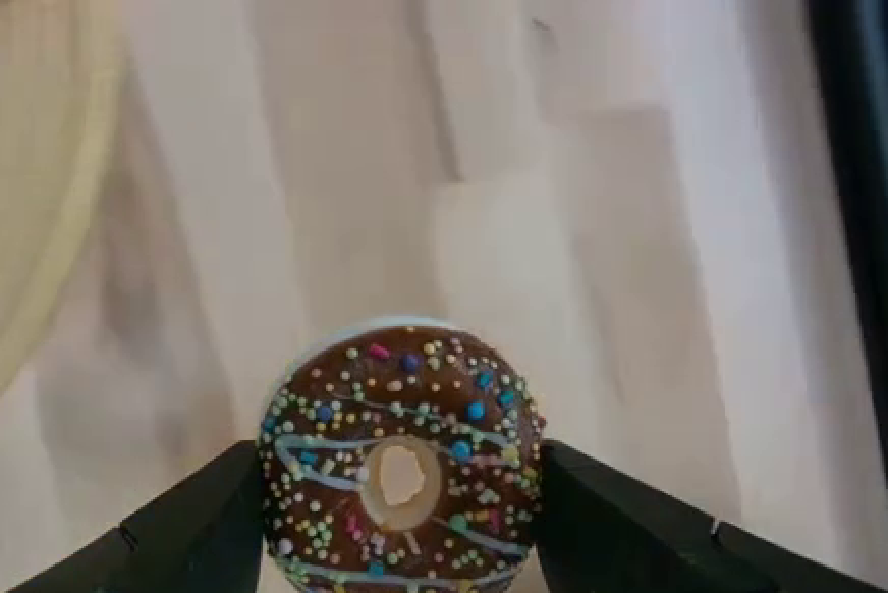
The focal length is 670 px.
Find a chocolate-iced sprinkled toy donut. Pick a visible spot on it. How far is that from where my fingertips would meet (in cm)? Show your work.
Where the fingertips would meet: at (412, 476), depth ≈ 10.9 cm
Chocolate-iced sprinkled toy donut: at (402, 426), depth ≈ 9.5 cm
Forward = object depth - fingertip depth = 9.5 - 10.9 = -1.4 cm
Right of the fingertips ≈ -0.3 cm
Down from the fingertips ≈ -0.9 cm
Distance = √(forward² + right² + down²) = √((-1.4)² + (-0.3)² + (-0.9)²) = 1.7 cm
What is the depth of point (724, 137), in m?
0.220
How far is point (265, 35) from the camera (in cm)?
20.9
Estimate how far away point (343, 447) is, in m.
0.096
